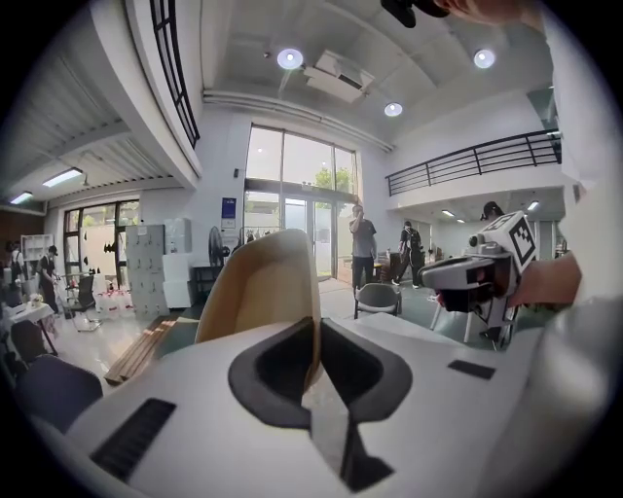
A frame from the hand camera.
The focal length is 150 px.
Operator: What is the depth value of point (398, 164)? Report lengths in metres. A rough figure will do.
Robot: 4.64
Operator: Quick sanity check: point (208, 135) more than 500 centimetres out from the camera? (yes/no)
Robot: no
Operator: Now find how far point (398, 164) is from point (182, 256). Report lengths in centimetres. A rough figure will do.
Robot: 685
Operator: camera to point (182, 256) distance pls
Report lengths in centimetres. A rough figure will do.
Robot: 211
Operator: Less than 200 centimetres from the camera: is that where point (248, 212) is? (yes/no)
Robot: no
